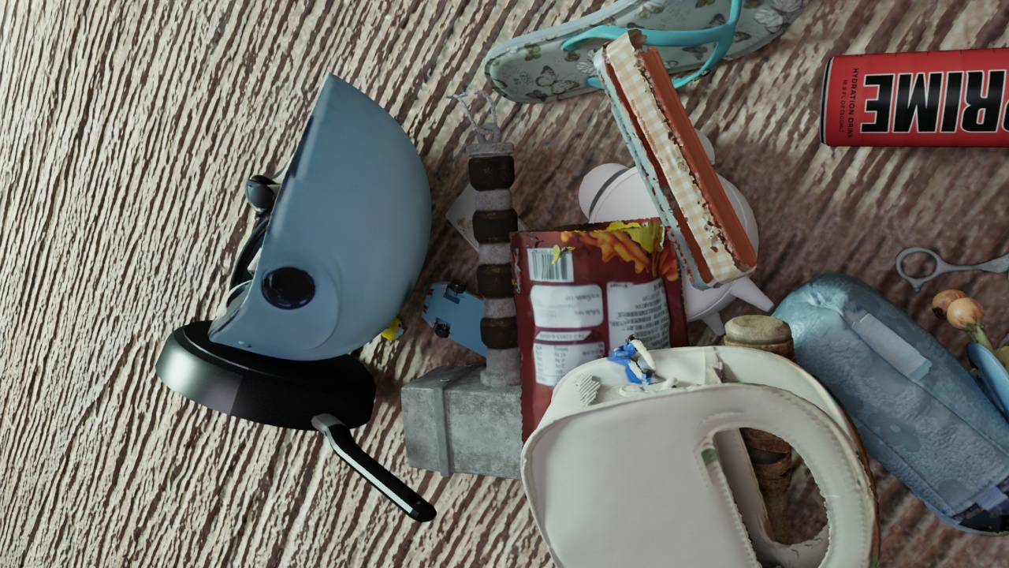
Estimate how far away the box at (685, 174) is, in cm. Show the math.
Endpoints: (612, 41), (731, 282)
Actual size ≈ 18.2 cm
Size in pixels = sqrt((731 - 612)^2 + (282 - 41)^2) = 269 px
Focal length ≈ 720 px
Distance from the camera = focal length * actual size / size in pixels = 720 * 18.2 / 269 = 48.7 cm
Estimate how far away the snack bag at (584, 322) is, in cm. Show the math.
Endpoints: (524, 231), (524, 441)
Actual size ≈ 15.2 cm
Size in pixels = 441 - 231 = 210 px
Distance from the camera = focal length * actual size / size in pixels = 720 * 15.2 / 210 = 52.1 cm
